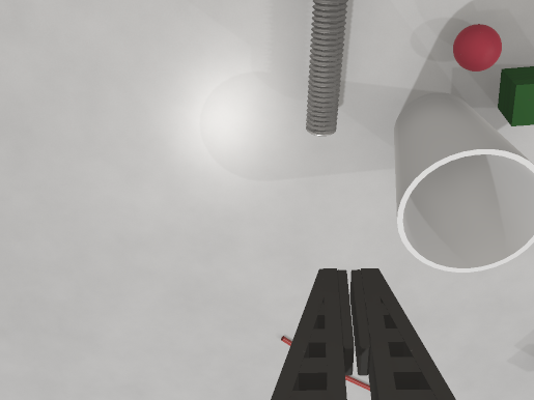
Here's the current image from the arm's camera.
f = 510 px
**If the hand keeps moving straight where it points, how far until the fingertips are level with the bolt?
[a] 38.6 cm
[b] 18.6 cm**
b

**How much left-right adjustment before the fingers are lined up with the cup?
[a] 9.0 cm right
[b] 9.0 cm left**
a

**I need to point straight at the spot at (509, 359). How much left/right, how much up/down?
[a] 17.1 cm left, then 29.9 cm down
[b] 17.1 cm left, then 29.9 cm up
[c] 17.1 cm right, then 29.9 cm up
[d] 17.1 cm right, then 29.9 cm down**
d

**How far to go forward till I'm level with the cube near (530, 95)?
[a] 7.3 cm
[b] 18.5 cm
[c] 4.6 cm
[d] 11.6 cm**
b

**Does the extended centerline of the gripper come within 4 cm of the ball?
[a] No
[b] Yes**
a

